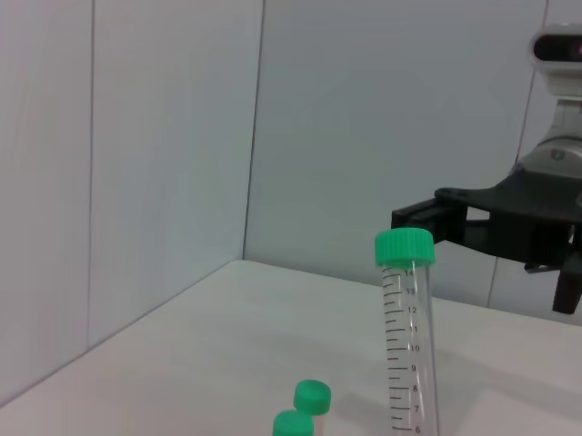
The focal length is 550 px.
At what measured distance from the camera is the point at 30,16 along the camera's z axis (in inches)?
16.30

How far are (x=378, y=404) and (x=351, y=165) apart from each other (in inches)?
15.98

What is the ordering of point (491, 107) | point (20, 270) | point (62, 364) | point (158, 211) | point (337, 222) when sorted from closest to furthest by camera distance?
1. point (20, 270)
2. point (62, 364)
3. point (158, 211)
4. point (491, 107)
5. point (337, 222)

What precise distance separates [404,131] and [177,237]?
361mm

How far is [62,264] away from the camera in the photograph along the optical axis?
50.0cm

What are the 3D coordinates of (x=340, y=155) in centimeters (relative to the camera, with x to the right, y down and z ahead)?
(8.5, -9.9, 84.2)

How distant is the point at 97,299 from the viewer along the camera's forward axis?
22.07 inches

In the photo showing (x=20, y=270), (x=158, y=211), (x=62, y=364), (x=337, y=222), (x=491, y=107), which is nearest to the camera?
(x=20, y=270)

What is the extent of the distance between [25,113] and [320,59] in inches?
19.39

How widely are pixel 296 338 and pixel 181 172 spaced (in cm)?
24.3

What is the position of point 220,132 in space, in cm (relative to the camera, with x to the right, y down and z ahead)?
(-8.8, -12.1, 75.8)

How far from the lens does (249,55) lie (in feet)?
2.651

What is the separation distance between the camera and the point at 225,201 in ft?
2.672

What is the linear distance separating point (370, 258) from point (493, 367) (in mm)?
276

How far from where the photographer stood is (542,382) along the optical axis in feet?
1.993

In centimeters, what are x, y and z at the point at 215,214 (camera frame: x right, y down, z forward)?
(-10.0, -0.8, 79.2)

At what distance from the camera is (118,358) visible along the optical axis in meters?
0.556

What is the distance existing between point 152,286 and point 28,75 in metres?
0.306

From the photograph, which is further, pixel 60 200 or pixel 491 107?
pixel 491 107

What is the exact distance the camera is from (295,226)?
88.8 centimetres

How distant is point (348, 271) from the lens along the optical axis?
0.877 metres

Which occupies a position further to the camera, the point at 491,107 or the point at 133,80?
the point at 491,107

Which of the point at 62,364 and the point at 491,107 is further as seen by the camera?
the point at 491,107
